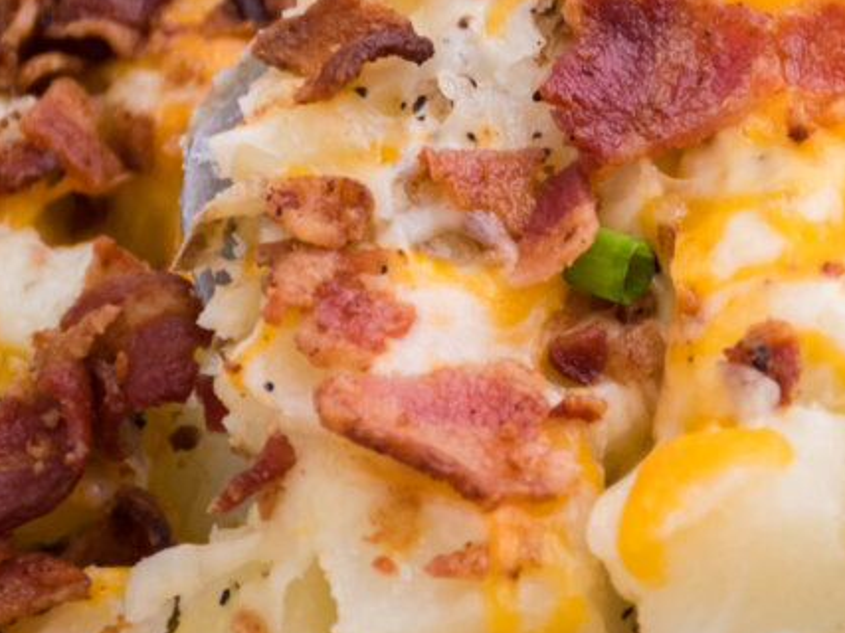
Measure the width of the bacon piece at 456,426 from the image. A rough figure will do. Approx. 12 mm
Please estimate the real-world length of the bacon piece at 456,426, taking its longest visible dimension. A rough figure will do. Approx. 26 mm
